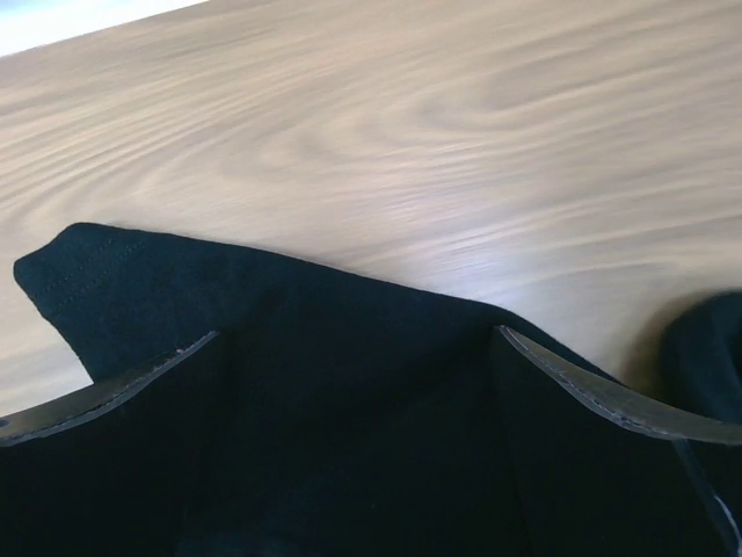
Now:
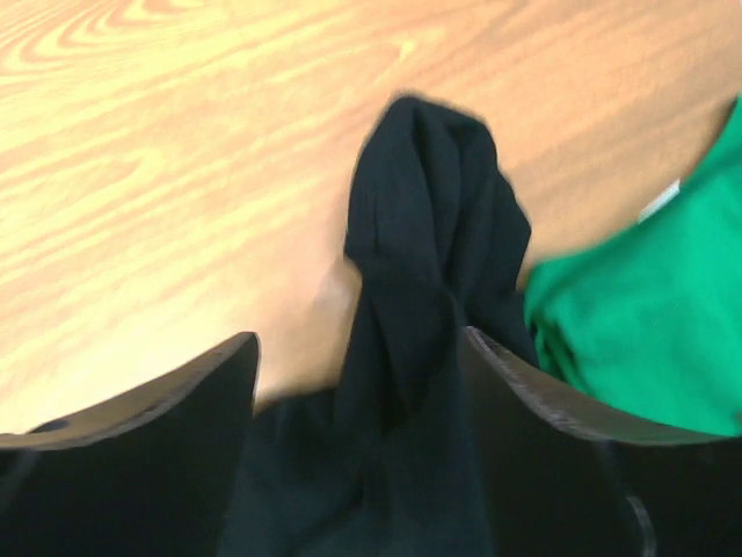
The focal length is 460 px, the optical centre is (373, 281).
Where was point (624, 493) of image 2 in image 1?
on the gripper
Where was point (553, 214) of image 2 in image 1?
out of view
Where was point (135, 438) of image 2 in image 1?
on the gripper
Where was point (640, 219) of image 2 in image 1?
out of view
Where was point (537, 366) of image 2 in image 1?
on the gripper
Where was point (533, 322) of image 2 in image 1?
out of view
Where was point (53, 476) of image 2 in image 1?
on the gripper
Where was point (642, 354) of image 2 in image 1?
out of view
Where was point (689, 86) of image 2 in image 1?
out of view
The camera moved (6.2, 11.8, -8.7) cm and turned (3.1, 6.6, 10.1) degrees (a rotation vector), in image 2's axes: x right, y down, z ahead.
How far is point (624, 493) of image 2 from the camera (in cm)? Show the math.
Same point in image 1: it moves with the camera, so can't triangulate
Estimated depth ≈ 5.3 cm
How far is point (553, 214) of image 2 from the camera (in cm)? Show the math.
Same point in image 1: out of view, so can't triangulate
Estimated depth ≈ 24.7 cm
